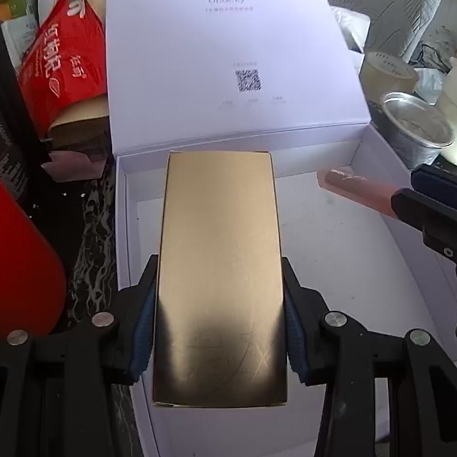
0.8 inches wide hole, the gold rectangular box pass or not Nope
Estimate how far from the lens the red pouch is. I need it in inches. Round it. About 8 inches
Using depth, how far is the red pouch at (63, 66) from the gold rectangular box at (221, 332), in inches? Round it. About 9 inches
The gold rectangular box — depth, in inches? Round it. About 3 inches
